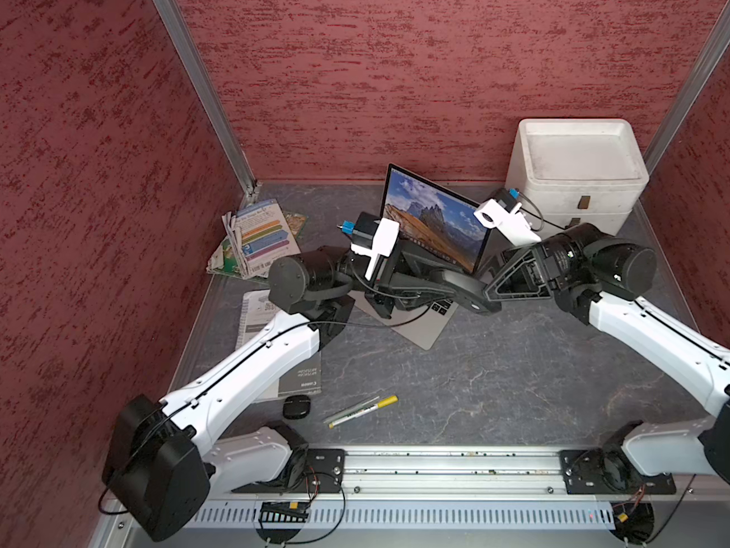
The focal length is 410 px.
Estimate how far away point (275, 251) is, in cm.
105.3
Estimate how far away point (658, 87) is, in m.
1.026
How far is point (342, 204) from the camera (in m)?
1.183
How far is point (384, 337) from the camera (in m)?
0.921
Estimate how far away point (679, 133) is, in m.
1.078
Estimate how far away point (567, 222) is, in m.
0.984
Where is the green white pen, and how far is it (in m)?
(362, 404), 0.819 m
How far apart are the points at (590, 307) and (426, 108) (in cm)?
69.3
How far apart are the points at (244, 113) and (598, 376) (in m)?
1.080
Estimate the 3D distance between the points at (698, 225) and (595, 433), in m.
0.563
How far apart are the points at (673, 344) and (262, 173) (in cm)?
113.9
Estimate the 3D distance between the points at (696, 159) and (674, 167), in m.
0.090
